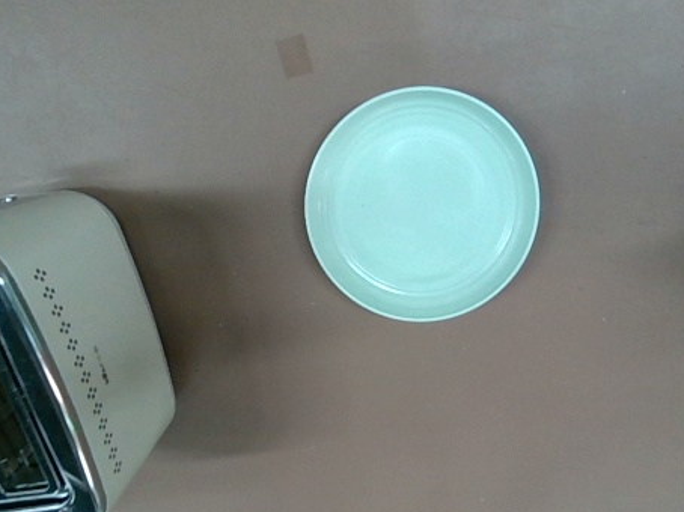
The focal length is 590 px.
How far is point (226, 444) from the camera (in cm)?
61.7
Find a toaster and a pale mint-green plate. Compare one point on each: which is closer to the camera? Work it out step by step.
Toaster: at (23, 316), depth ≈ 37.4 cm
Pale mint-green plate: at (425, 204), depth ≈ 51.1 cm
Compare the depths: 37.4 < 51.1
Answer: toaster
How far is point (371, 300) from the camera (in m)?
0.54
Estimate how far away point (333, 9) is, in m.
0.46
